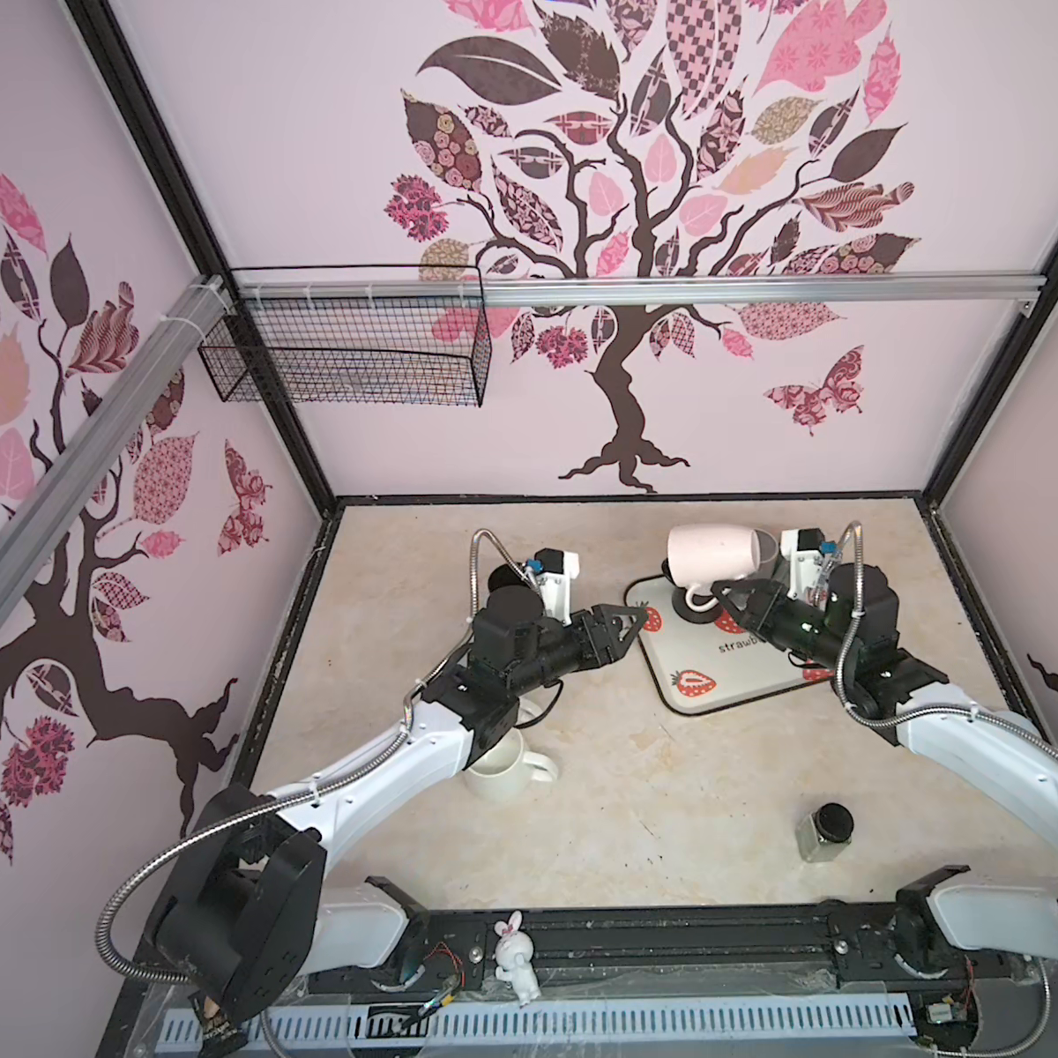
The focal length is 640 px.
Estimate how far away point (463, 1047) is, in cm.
70.6
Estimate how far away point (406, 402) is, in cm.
89.7
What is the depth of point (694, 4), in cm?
70.4
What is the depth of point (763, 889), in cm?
80.4
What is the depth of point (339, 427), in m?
1.14
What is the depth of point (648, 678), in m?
0.98
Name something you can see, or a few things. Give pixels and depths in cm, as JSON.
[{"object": "horizontal aluminium rail back", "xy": [1008, 289], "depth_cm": 94.4}, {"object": "black front base frame", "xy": [825, 955], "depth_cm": 76.0}, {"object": "black wire basket", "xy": [438, 355], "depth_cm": 83.0}, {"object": "white rabbit figurine", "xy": [514, 948], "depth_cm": 73.4}, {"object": "white slotted cable duct", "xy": [885, 1009], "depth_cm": 72.2}]
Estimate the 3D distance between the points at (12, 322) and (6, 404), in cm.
7.8
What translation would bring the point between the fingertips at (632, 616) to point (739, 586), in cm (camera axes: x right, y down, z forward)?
13.0, -3.8, -1.3
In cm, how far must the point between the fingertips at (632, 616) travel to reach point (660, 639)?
26.1
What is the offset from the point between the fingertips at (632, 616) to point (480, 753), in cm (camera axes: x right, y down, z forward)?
-15.5, 11.6, -17.8
